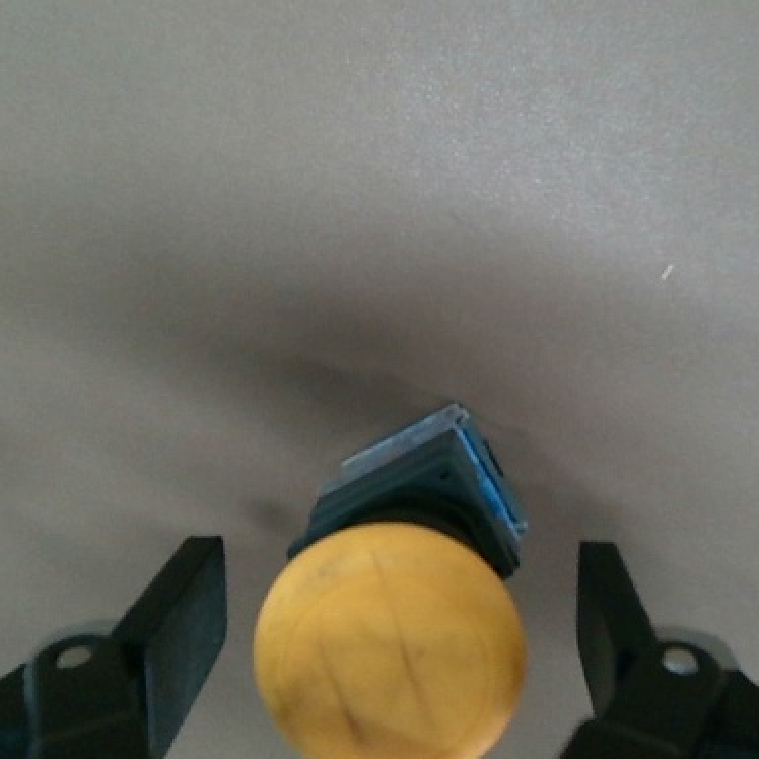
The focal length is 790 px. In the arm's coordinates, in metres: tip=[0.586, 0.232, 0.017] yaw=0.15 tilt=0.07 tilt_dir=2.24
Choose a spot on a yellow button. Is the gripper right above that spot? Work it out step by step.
Yellow button: pixel (390, 650)
Going straight down, the gripper lands at: (407, 575)
Error right in the picture ≈ 0.003 m
Error up in the picture ≈ 0.014 m (measured in the arm's xy plane; from this camera angle, the point appears below the landing spot)
Picture right, in the arm's axes = (cos(yaw), sin(yaw)) = (cos(0.15), sin(0.15)) = (0.989, 0.149)
Picture up, in the arm's axes = (-sin(yaw), cos(yaw)) = (-0.149, 0.989)
Move = error right · picture right + error up · picture up = 0.003 · (0.989, 0.149) + 0.014 · (-0.149, 0.989) = (0.001, 0.014) m
Goal = tip + move = (0.586, 0.232) + (0.001, 0.014) = (0.587, 0.246) m
Distance to move = √(0.001² + 0.014²) = 0.014 m
Lined up (within 0.02 m)? 0.014 < 0.02, so yes
